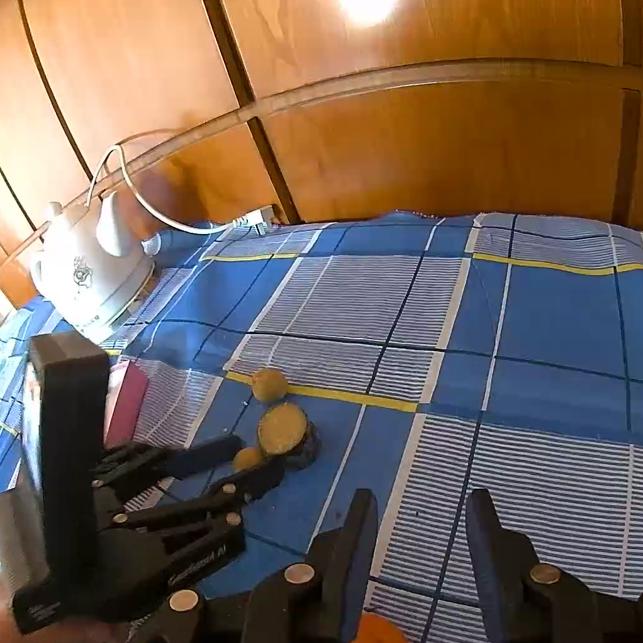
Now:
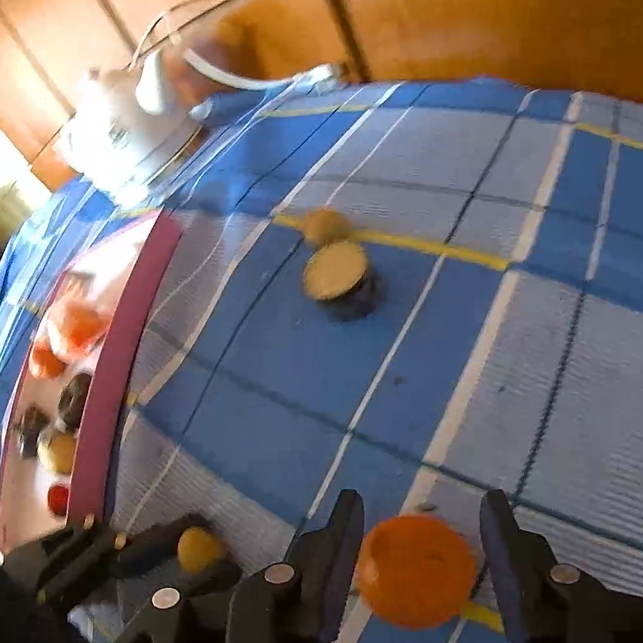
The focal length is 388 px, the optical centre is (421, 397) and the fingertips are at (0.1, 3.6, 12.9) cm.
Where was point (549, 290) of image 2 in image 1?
[451, 425]
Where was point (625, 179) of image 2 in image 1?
[517, 303]
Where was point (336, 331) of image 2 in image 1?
[289, 478]
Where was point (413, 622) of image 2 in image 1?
out of view
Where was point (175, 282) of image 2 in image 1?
[148, 427]
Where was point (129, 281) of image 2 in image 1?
[111, 428]
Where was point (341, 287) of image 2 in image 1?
[289, 444]
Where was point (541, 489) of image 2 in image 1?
[456, 585]
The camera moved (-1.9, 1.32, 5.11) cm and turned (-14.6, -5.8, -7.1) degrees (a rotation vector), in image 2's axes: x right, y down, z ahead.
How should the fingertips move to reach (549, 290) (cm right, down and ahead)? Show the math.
Match in image 1: (451, 425)
Lens distortion: too large to triangulate
Depth ≈ 17.6 cm
Right of the camera ≈ 6.2 cm
Down from the camera ≈ -5.2 cm
From the fingertips = (right, down, depth) − fingertips = (6.2, -5.2, 17.6) − (0.1, 3.6, 12.9) = (6.1, -8.8, 4.7) cm
Would closing now pinch that exact spot? no
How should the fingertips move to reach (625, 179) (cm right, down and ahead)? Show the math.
Match in image 1: (517, 303)
Lens distortion: too large to triangulate
Depth ≈ 19.3 cm
Right of the camera ≈ 13.0 cm
Down from the camera ≈ -13.9 cm
From the fingertips = (right, down, depth) − fingertips = (13.0, -13.9, 19.3) − (0.1, 3.6, 12.9) = (12.9, -17.5, 6.4) cm
Would closing now pinch that exact spot? no
